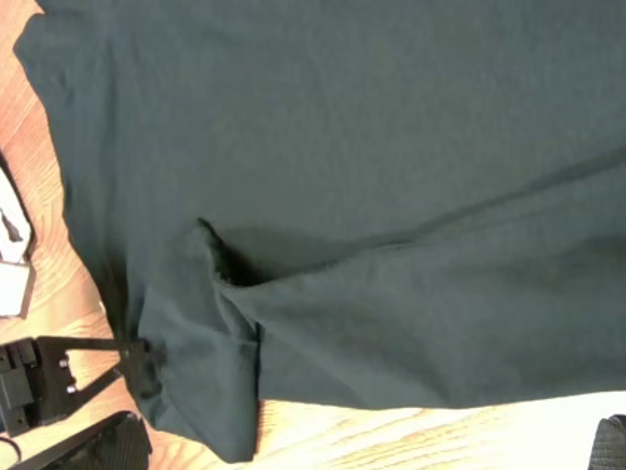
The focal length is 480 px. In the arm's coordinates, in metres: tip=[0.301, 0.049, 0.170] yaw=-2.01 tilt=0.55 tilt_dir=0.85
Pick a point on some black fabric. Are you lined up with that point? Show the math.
Black fabric: at (451, 201)
Spot straight below the gripper: (551, 250)
Offset right in the picture ≈ -0.055 m
Offset up in the picture ≈ 0.019 m
Picture right, in the arm's axes = (cos(yaw), sin(yaw)) = (cos(-2.01), sin(-2.01)) = (-0.425, -0.905)
Picture up, in the arm's axes = (-sin(yaw), cos(yaw)) = (0.905, -0.425)
Move = offset right · picture right + offset up · picture up = -0.055 · (-0.425, -0.905) + 0.019 · (0.905, -0.425) = (0.041, 0.042) m
New position = tip + move = (0.301, 0.049) + (0.041, 0.042) = (0.342, 0.091) m
Length of the move = √(0.041² + 0.042²) = 0.059 m
Lined up (within 0.02 m)? 0.059 ≥ 0.02, so no
